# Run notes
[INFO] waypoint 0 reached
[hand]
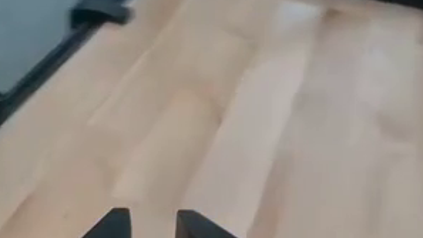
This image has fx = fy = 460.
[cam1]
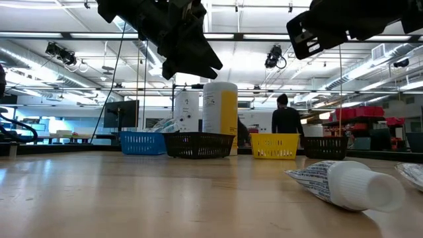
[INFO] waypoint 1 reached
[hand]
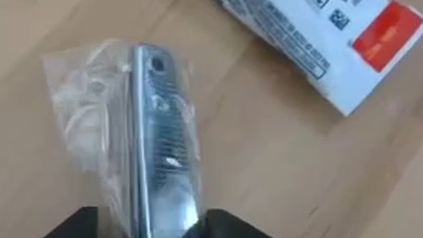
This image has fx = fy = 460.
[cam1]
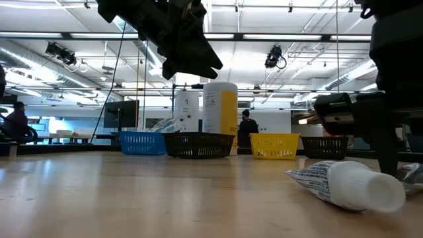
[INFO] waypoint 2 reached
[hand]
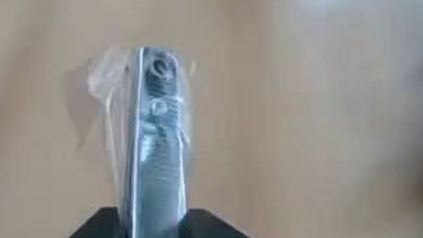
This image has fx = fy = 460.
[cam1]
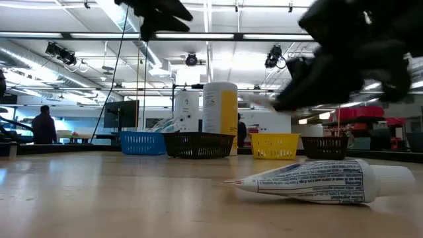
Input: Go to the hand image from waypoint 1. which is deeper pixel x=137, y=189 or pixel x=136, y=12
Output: Pixel x=136, y=12
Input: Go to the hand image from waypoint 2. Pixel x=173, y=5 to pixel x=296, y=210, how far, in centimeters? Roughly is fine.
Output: 14 cm
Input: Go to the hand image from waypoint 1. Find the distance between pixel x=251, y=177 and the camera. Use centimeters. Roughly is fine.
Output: 11 cm
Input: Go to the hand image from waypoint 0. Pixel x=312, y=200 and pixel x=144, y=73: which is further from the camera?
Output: Pixel x=144, y=73
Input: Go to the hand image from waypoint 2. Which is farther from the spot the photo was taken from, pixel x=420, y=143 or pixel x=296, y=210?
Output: Pixel x=420, y=143
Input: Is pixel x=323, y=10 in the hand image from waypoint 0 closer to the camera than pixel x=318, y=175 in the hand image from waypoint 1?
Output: No
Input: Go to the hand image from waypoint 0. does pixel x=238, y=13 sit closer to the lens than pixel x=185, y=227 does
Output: No
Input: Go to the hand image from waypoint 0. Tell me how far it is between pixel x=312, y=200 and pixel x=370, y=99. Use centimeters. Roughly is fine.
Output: 13 cm
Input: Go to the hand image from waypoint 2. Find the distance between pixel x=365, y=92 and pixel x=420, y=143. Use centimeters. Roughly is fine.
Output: 4 cm
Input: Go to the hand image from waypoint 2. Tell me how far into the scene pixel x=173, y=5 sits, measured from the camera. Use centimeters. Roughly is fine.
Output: 29 cm
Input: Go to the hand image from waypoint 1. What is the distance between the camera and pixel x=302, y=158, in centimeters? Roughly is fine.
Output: 11 cm
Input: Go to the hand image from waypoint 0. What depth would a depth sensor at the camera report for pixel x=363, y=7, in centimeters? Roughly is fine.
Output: 54 cm
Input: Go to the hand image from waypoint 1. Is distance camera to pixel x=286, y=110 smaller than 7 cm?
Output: No
